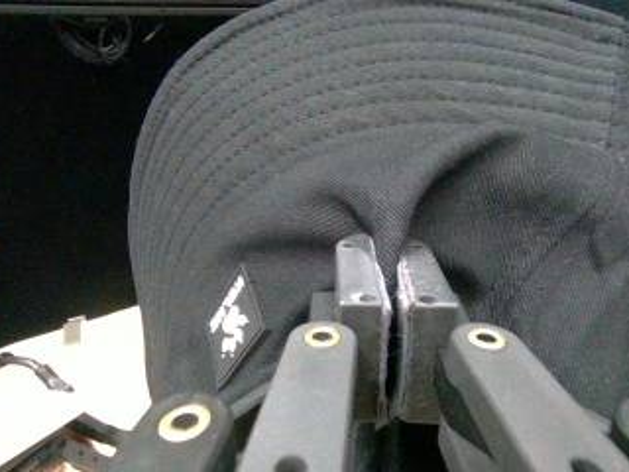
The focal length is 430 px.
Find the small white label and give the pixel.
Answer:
[234, 325]

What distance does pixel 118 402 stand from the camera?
47.7 cm

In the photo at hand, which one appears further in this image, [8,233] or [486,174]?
[8,233]

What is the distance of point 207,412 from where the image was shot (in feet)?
0.188

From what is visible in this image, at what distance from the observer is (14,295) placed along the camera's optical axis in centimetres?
112.7

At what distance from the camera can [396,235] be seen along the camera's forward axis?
3.79 inches

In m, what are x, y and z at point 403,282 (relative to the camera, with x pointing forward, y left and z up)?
(0.085, -0.018, -0.009)

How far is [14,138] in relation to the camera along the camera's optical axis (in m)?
0.969

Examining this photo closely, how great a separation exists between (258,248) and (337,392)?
0.064 metres

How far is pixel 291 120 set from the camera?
133 millimetres

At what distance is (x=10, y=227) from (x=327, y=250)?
1.188 meters

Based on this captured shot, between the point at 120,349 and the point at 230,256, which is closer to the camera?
the point at 230,256

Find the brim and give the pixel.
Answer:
(392, 67)

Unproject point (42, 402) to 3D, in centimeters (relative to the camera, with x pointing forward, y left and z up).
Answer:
(27.2, 16.9, -10.3)

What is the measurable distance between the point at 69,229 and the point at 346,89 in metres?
1.176

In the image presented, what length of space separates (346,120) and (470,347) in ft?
0.271

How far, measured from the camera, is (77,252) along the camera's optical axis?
1.160m

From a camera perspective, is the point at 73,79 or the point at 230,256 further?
the point at 73,79

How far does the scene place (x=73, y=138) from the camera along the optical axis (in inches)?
40.44
